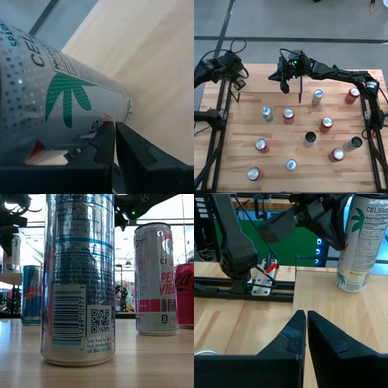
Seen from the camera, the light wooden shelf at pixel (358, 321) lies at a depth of 26.3 cm.
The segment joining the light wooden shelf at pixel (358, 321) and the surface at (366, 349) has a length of 21.6 cm.
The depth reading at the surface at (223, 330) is 42.7 cm.
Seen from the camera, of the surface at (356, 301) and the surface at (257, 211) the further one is the surface at (257, 211).
